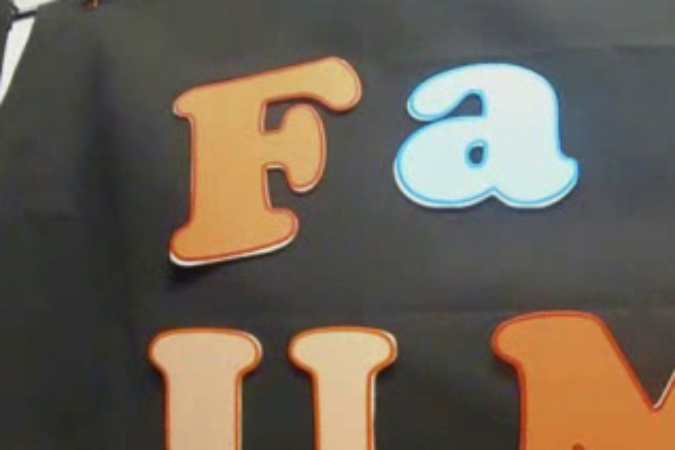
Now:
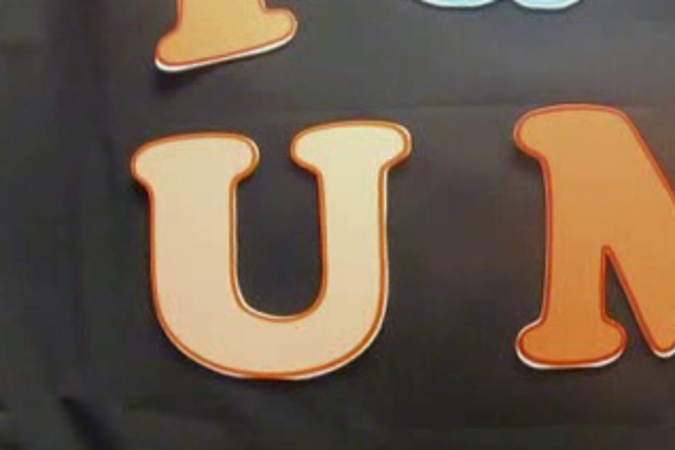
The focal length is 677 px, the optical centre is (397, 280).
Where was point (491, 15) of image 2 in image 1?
[478, 216]
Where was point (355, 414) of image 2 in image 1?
out of view
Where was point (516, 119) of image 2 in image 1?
[496, 327]
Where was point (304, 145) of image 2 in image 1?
[301, 347]
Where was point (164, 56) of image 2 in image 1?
[178, 250]
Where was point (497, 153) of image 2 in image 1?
[478, 358]
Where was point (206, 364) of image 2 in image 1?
out of view
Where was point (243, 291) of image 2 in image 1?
out of view
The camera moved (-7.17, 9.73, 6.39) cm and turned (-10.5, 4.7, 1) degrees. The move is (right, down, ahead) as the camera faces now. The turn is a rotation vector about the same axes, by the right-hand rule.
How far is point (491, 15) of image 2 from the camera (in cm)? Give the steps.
In image 1: (478, 216)
Lens distortion: too large to triangulate
Depth by eye ≈ 66.2 cm
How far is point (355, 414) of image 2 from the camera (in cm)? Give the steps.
In image 1: out of view, so can't triangulate
Depth by eye ≈ 70.0 cm
